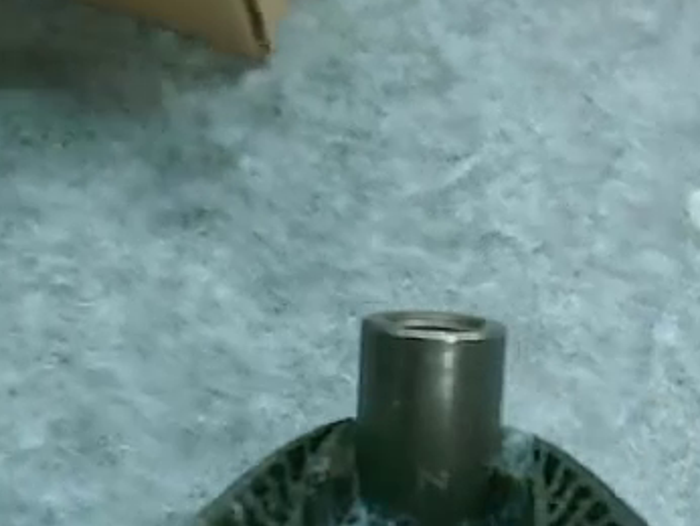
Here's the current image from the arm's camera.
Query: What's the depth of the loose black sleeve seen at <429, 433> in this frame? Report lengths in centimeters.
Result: About 11.1 cm
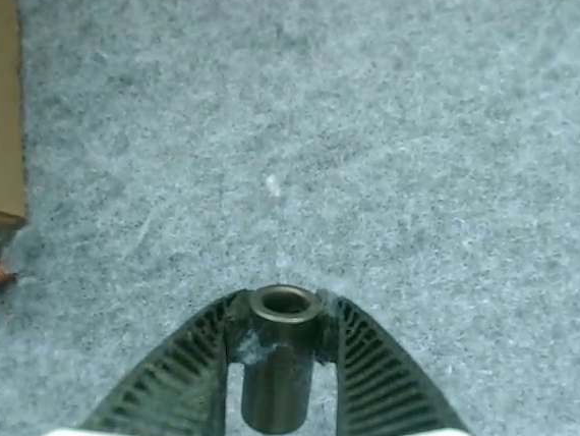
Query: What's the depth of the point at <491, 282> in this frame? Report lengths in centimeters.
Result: About 16.7 cm
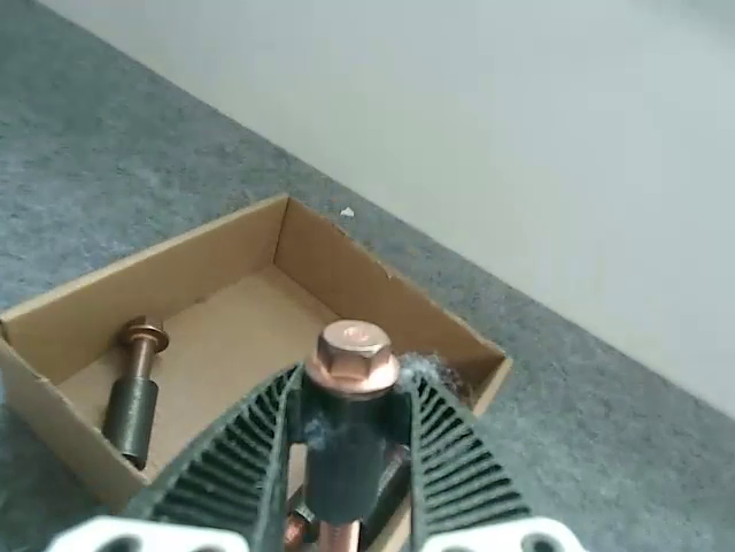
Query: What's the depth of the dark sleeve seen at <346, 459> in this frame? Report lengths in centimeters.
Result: About 11.2 cm
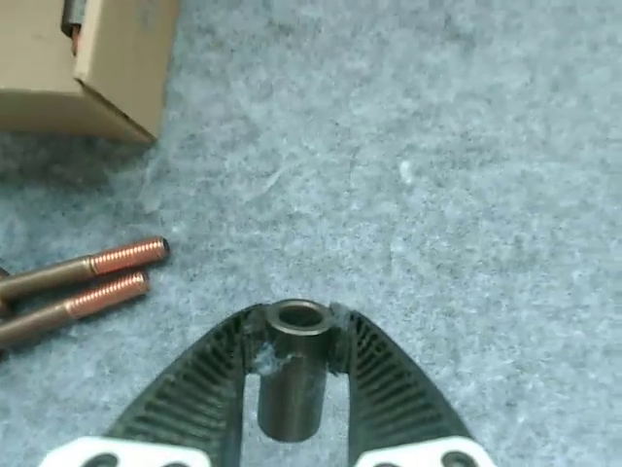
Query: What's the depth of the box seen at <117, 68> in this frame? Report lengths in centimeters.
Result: About 14.5 cm
